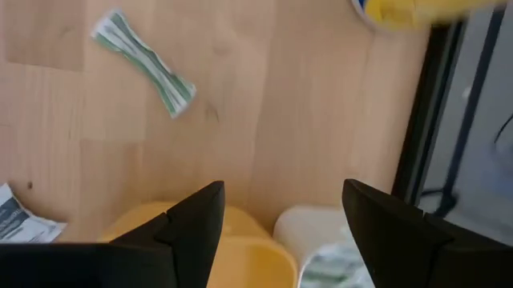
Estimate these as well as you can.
Am I, at my fingertips, closer than 400 mm to the yellow plastic bin at (253,263)? (Y/N)
Y
How far ahead of the fingertips is the green-striped packet at (113,33), measured along the gripper's pointing direction?
110 mm
Sideways, where's the green-striped packet at (113,33) compared to the fingertips?
117 mm to the left
In the robot's wrist image, does the tool tip move up or down to aim at the green-striped packet at (113,33)?
up
